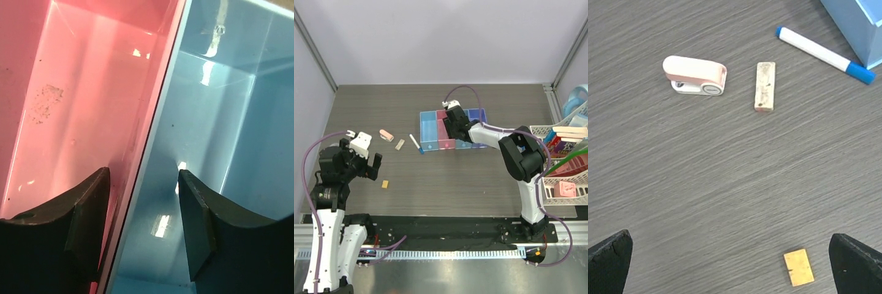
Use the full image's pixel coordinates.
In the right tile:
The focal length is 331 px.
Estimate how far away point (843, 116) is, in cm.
34.9
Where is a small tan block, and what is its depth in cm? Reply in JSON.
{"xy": [799, 267], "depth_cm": 31.8}
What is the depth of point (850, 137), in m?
0.344
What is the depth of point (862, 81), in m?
0.352
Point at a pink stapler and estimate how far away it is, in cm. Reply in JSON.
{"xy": [695, 76], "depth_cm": 34.7}
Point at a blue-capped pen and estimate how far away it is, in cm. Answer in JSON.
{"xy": [824, 54], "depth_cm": 35.7}
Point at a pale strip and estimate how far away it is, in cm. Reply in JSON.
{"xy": [764, 87], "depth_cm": 35.7}
